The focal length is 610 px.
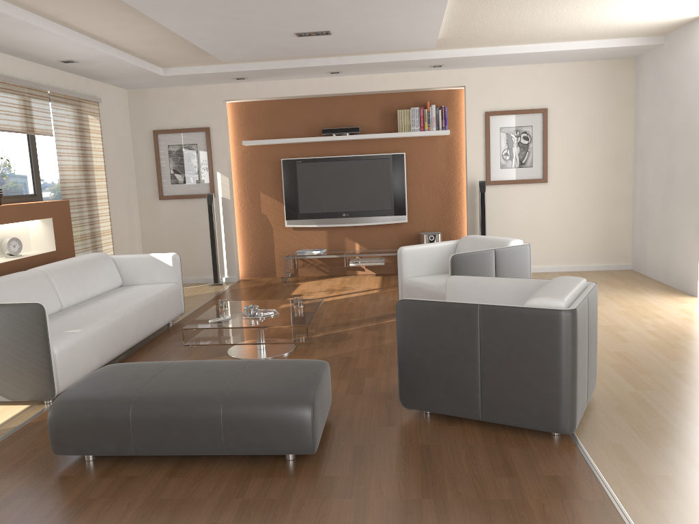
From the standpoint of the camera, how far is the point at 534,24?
5.53 metres

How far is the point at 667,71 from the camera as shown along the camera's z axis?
627 centimetres

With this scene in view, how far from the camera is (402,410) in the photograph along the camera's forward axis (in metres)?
3.40

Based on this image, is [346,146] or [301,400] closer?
[301,400]

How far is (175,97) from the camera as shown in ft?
25.0

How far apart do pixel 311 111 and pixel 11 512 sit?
20.0ft

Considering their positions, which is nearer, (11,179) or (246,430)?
(246,430)

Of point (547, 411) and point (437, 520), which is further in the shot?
point (547, 411)

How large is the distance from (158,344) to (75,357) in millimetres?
1152

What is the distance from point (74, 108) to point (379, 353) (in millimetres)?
4319

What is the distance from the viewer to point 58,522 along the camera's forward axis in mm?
2433

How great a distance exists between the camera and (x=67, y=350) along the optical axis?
3811 mm

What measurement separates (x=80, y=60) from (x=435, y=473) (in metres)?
5.11

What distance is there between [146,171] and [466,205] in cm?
412

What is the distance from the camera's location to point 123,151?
24.6 ft

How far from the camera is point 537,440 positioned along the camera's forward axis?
9.68 ft

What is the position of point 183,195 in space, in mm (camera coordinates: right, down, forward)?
(-2135, -855, 7776)

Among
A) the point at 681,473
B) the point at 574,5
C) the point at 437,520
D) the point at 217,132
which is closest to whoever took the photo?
the point at 437,520

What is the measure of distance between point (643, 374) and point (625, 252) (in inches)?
160

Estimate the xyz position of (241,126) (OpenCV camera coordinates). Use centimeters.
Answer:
(-140, -176, 786)

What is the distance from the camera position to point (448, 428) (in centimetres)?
313

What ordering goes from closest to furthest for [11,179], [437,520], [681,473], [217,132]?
[437,520]
[681,473]
[11,179]
[217,132]

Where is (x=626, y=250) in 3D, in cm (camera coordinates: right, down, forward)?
(339, -15, 742)
